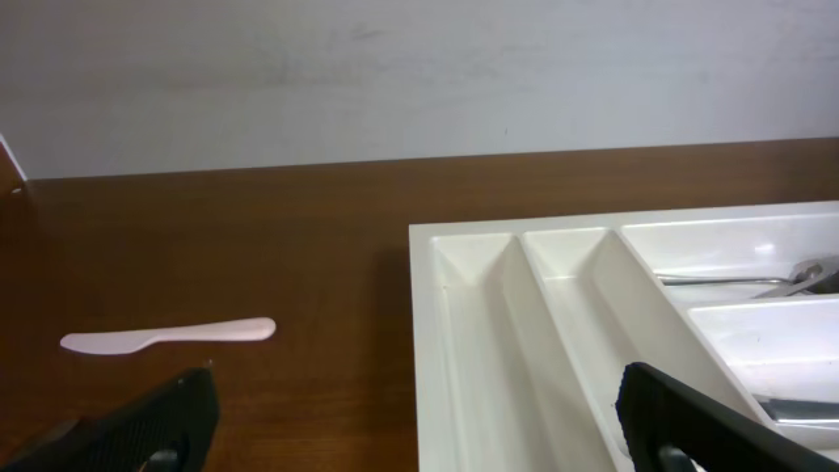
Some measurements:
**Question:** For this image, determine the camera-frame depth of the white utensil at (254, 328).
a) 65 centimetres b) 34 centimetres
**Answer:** b) 34 centimetres

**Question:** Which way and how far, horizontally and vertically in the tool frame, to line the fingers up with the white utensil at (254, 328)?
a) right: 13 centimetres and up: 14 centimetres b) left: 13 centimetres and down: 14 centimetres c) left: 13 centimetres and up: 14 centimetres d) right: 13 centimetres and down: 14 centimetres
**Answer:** b) left: 13 centimetres and down: 14 centimetres

